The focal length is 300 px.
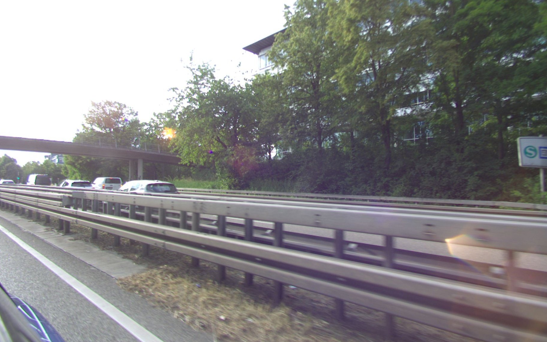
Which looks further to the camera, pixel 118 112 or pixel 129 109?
pixel 129 109

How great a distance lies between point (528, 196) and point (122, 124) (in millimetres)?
52565

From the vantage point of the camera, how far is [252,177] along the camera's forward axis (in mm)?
27328

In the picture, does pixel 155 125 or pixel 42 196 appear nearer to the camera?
pixel 42 196

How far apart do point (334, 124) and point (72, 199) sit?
49.2 feet

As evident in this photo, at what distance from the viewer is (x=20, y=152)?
3409cm

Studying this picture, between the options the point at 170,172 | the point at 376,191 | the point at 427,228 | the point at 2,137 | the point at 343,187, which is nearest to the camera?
the point at 427,228

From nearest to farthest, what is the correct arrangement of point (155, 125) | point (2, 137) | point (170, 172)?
1. point (2, 137)
2. point (155, 125)
3. point (170, 172)

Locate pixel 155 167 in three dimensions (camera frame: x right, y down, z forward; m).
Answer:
(-21.16, -0.60, 53.51)

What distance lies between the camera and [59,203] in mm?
7874

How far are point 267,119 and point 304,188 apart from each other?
18.1 feet

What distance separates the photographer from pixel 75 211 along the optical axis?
700 centimetres

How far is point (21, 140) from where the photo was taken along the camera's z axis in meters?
30.8

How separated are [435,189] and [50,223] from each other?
639 inches

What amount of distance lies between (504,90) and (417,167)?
182 inches

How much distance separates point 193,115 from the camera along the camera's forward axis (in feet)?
72.9

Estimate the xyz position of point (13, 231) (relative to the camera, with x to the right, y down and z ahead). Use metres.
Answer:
(-7.49, 1.68, 8.58)

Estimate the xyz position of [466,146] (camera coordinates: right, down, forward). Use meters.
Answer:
(8.86, -1.08, 13.66)

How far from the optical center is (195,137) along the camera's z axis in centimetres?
2714

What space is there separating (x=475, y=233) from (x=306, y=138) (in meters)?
11.8

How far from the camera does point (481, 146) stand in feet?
44.9

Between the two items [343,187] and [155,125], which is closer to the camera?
[343,187]

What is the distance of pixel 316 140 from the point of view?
76.7ft
